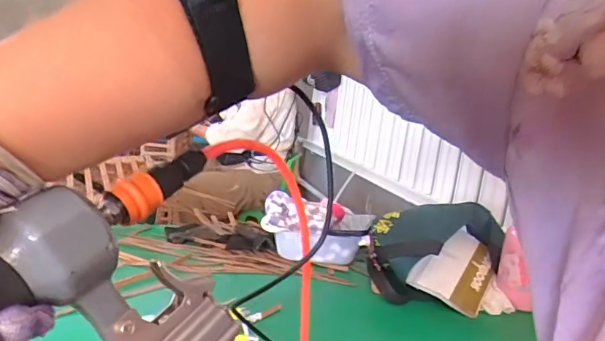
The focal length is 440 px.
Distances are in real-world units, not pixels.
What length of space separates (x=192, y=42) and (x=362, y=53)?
89 millimetres

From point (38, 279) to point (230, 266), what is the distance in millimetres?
677

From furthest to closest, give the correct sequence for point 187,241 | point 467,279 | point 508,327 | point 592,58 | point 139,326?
point 187,241, point 467,279, point 508,327, point 139,326, point 592,58

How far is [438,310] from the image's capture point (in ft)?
2.475

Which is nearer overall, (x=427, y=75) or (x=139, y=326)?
(x=427, y=75)

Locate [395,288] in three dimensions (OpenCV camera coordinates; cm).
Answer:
(16.6, 21.0, 78.7)

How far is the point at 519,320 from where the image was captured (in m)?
0.740

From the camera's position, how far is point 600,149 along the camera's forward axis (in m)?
0.167

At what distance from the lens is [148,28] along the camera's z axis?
202mm

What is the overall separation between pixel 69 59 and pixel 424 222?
28.74 inches

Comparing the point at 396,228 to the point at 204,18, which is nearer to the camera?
the point at 204,18

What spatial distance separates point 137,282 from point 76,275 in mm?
631

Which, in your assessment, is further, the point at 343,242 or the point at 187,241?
the point at 187,241

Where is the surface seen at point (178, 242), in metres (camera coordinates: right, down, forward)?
(-0.272, 0.158, 0.972)

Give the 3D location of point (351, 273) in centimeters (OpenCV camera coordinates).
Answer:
(9.8, 20.7, 89.0)

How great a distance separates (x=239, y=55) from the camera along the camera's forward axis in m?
0.227

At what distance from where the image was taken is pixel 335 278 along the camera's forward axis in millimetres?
861

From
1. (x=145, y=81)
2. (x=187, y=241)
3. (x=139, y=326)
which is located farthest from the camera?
(x=187, y=241)

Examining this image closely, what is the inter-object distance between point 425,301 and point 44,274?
0.686 m

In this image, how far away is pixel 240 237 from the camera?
0.966 meters

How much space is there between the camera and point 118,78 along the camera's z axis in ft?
0.657

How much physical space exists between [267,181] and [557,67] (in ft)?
5.774

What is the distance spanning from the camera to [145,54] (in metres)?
0.202
